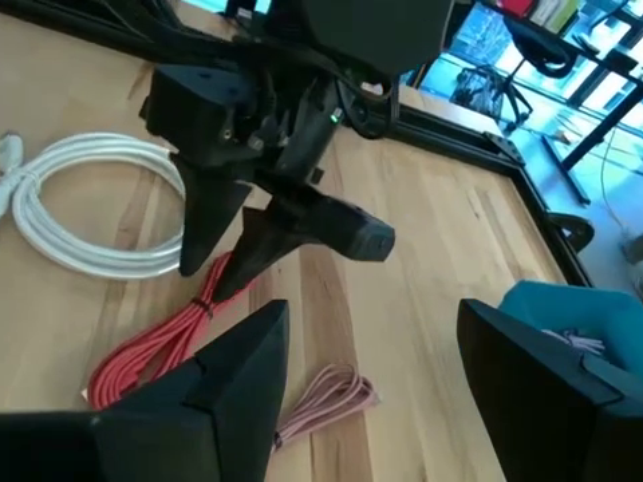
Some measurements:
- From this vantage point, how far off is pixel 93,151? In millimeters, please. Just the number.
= 356
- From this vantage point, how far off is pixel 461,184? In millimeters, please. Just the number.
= 592
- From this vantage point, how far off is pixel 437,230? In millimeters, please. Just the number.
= 497
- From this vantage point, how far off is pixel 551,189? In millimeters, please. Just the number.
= 2919
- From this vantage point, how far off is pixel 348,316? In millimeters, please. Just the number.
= 365
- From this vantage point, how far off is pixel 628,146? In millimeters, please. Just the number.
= 3964
